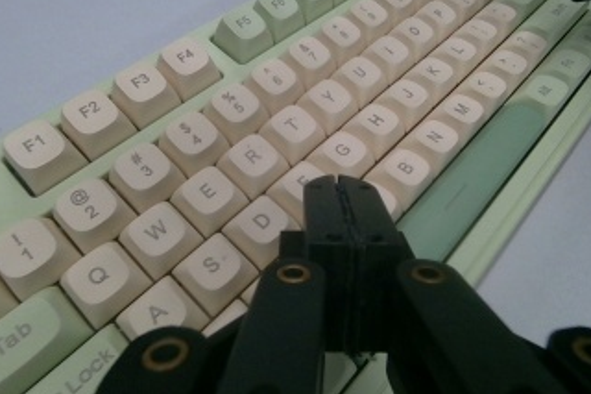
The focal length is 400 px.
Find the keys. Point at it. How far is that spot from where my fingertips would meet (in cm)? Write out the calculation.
Where the fingertips would meet: pixel (328, 213), depth ≈ 11.4 cm
Keys: pixel (253, 163), depth ≈ 13.0 cm
Ahead = object depth - fingertip depth = 13.0 - 11.4 = 1.6 cm
Right of the fingertips ≈ -2.2 cm
Down from the fingertips ≈ -1.5 cm
Distance = sqrt(ahead^2 + right^2 + down^2) = sqrt(1.6^2 + (-2.2)^2 + (-1.5)^2) = 3.1 cm
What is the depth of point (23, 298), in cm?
10.6
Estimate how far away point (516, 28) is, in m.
0.187
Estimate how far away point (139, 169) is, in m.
0.121
